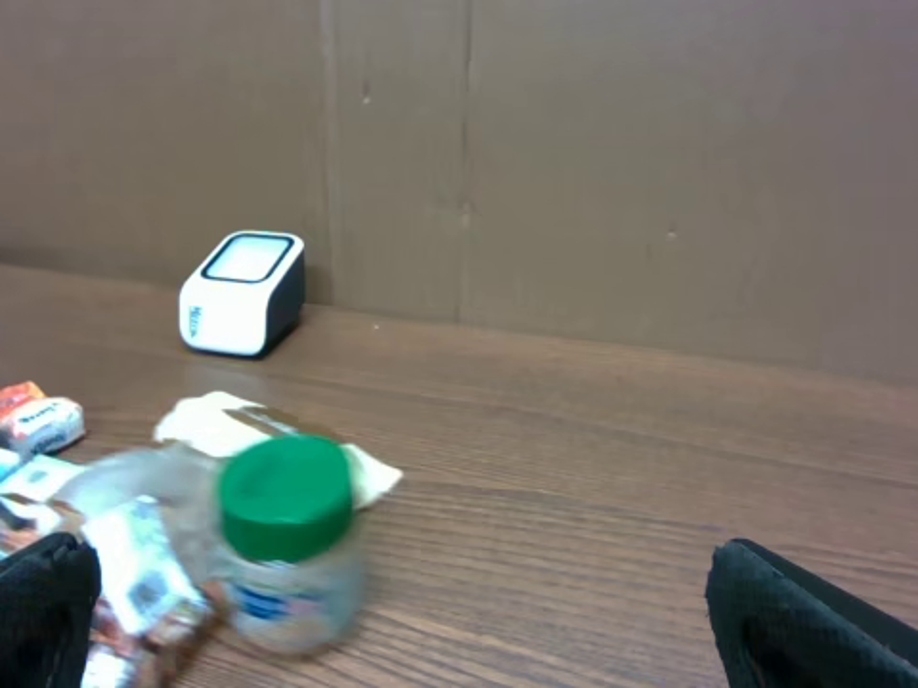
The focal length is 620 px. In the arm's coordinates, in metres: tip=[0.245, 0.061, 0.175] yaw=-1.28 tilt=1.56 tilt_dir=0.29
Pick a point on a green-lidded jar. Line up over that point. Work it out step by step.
Green-lidded jar: pixel (291, 536)
Spot straight below the gripper: below the image
Gap right in the image ~ -0.052 m
Gap up in the image ~ 0.127 m
Image right, in the arm's axes = (cos(yaw), sin(yaw)) = (cos(-1.28), sin(-1.28)) = (0.287, -0.958)
Image up, in the arm's axes = (-sin(yaw), cos(yaw)) = (0.958, 0.287)
Move = gap right * image right + gap up * image up = -0.052 * (0.287, -0.958) + 0.127 * (0.958, 0.287) = (0.107, 0.086) m
Target = tip + move = (0.245, 0.061) + (0.107, 0.086) = (0.352, 0.147) m
Length of the move = sqrt(0.107**2 + 0.086**2) = 0.137 m
Already lined up (within 0.02 m)? 0.137 >= 0.02, so no
